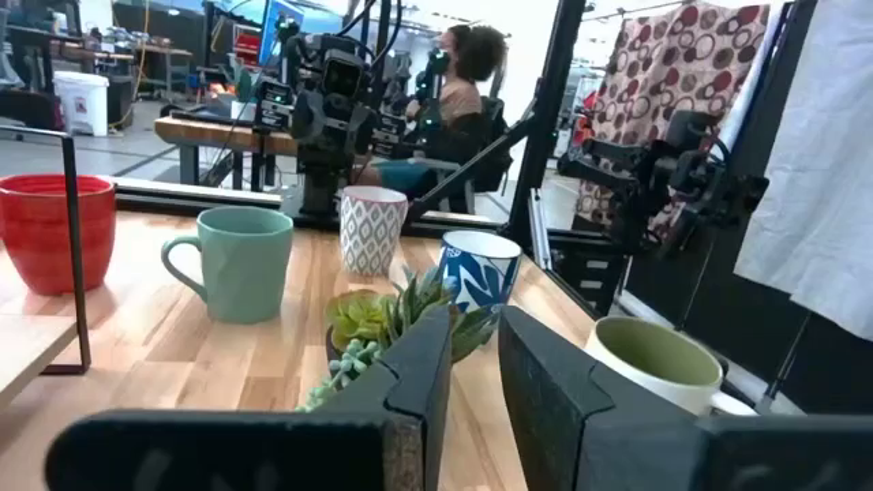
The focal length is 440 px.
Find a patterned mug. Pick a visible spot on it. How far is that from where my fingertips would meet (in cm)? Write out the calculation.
Where the fingertips would meet: pixel (480, 326), depth ≈ 11.0 cm
Patterned mug: pixel (480, 259), depth ≈ 42.2 cm
Forward = object depth − fingertip depth = 42.2 − 11.0 = 31.2 cm
Right of the fingertips ≈ 2.9 cm
Down from the fingertips ≈ -0.9 cm
Total distance = √(forward² + right² + down²) = √(31.2² + 2.9² + (-0.9)²) = 31.3 cm
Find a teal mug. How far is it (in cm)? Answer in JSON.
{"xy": [240, 240], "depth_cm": 39.7}
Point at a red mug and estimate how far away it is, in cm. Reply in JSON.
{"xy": [34, 224], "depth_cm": 38.8}
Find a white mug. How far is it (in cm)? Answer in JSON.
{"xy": [656, 356], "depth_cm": 37.5}
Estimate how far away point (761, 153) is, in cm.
208.7
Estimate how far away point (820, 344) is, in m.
1.88
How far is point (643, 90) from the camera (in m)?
2.62
